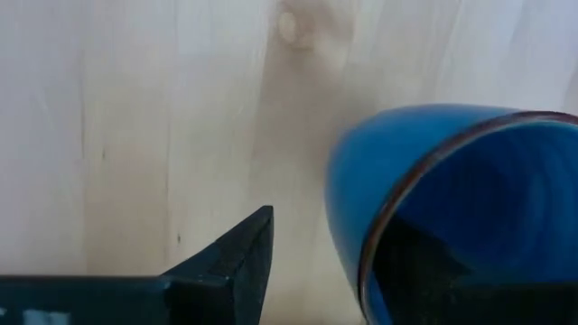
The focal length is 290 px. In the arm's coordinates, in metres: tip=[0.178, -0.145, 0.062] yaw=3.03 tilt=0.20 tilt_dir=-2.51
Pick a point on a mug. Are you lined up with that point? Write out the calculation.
Mug: pixel (411, 265)
Where the gripper would land: (292, 173)
Gap right in the picture ~ 0.015 m
Gap up in the picture ~ 0.002 m
Picture right, in the arm's axes = (cos(yaw), sin(yaw)) = (cos(3.03), sin(3.03)) = (-0.994, 0.111)
Picture up, in the arm's axes = (-sin(yaw), cos(yaw)) = (-0.111, -0.994)
Move = gap right * picture right + gap up * picture up = 0.015 * (-0.994, 0.111) + 0.002 * (-0.111, -0.994) = (-0.015, 0.000) m
Goal = tip + move = (0.178, -0.145) + (-0.015, 0.000) = (0.163, -0.145) m
Length of the move = sqrt((-0.015)**2 + 0.000**2) = 0.015 m
Lined up (within 0.02 m)? 0.015 < 0.02, so yes
